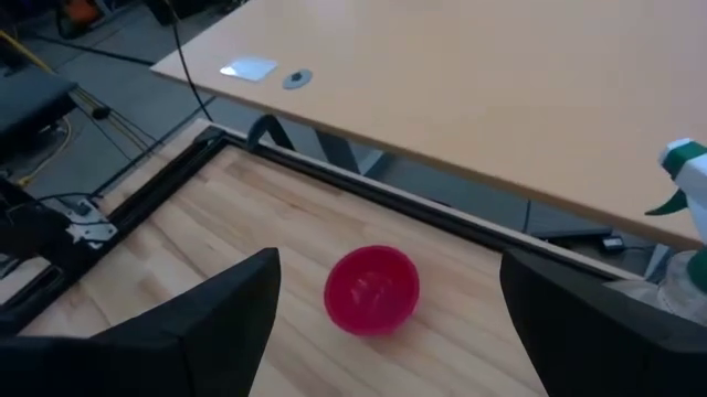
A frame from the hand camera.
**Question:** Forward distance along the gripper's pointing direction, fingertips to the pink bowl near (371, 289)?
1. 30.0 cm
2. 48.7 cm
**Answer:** 1

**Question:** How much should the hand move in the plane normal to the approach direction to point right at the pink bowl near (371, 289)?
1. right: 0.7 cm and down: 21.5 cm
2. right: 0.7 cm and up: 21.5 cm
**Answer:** 1

